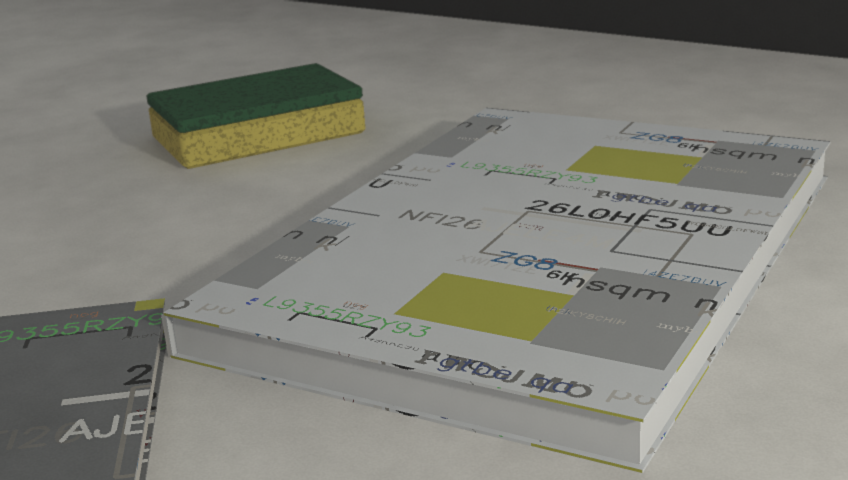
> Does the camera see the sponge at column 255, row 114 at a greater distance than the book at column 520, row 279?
Yes
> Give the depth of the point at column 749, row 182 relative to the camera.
0.438 m
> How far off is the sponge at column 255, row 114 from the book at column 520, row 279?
0.220 m
